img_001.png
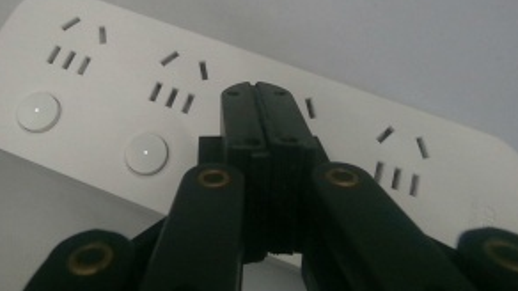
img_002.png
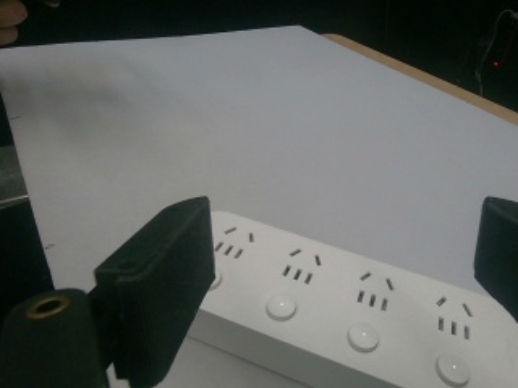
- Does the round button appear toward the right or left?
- Right.
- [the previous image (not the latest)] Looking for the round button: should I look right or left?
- Left.
